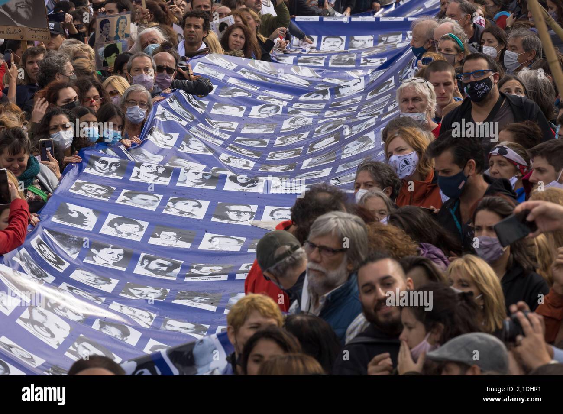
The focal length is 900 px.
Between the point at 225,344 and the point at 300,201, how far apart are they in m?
1.27

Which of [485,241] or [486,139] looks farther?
[486,139]

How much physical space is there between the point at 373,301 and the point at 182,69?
777 cm

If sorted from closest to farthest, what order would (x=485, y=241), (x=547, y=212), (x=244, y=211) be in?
1. (x=547, y=212)
2. (x=485, y=241)
3. (x=244, y=211)

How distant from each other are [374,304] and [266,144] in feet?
22.1

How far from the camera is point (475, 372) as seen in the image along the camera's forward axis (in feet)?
11.4

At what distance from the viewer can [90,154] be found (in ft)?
29.2

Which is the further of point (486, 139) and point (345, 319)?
point (486, 139)

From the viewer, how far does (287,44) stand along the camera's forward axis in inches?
598

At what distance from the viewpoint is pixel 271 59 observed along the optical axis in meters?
14.5

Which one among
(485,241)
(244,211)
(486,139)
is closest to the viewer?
(485,241)

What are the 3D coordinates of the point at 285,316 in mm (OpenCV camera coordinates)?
(20, 546, 4492)

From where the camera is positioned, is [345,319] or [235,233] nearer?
[345,319]

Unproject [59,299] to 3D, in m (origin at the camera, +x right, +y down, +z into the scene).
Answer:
(-1.62, 0.67, 6.57)

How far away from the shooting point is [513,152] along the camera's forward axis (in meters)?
6.33

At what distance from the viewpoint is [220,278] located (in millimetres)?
7586

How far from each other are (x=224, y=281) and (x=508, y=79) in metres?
3.02

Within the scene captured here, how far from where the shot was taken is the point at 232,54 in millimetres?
13344

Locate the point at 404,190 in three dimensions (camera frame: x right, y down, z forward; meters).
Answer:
(0.95, -0.13, 6.95)

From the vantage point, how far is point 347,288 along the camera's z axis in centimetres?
477

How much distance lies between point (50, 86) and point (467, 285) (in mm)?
6283

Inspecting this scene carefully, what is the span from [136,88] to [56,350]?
458cm
